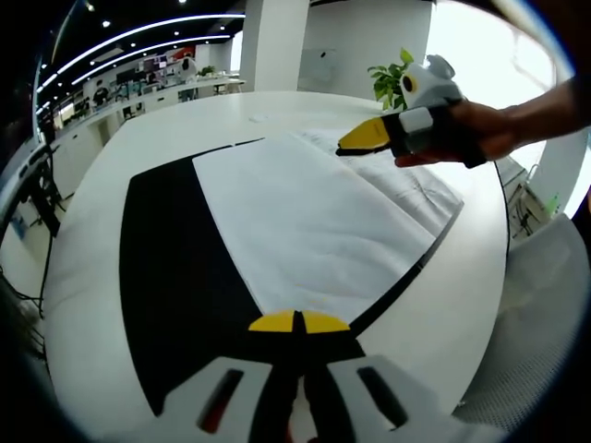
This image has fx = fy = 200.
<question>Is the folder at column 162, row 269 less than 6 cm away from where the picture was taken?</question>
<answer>No</answer>
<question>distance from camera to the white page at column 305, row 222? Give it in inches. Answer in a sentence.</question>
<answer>In camera coordinates, the white page at column 305, row 222 has a depth of 7.1 in.</answer>
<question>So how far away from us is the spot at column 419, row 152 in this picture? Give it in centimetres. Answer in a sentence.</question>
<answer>From where the picture was taken, the spot at column 419, row 152 is about 17.4 cm away.</answer>
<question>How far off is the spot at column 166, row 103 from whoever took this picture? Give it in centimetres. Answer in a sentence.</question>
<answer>The spot at column 166, row 103 has a depth from the camera of 143.1 cm.</answer>
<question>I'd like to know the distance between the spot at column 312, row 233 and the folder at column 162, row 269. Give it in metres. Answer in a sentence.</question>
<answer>The folder at column 162, row 269 lies at a distance from the spot at column 312, row 233 of about 0.135 m.</answer>
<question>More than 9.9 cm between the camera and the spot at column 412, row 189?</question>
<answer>Yes</answer>
